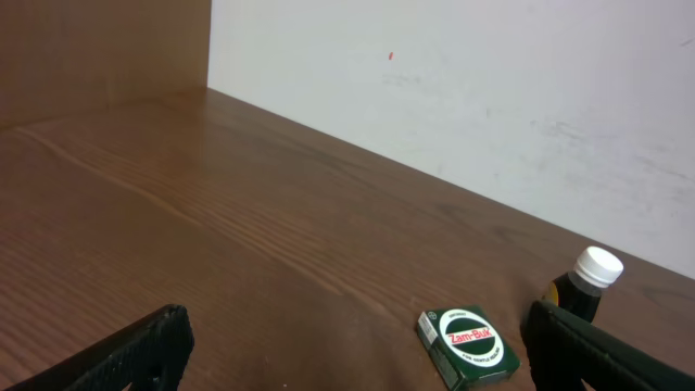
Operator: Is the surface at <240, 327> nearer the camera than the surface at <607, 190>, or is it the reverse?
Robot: The surface at <240, 327>.
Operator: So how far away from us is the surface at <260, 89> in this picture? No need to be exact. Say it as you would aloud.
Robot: Sixty-eight centimetres.
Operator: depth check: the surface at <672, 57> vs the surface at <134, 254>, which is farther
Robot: The surface at <672, 57>.
